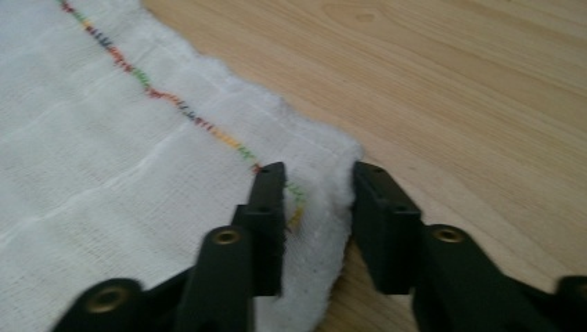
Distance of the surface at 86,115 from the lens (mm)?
122
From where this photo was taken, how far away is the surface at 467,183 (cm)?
11.7
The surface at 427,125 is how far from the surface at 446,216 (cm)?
4.0
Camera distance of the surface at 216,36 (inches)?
6.1
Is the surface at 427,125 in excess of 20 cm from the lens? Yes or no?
no
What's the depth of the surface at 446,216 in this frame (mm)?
111
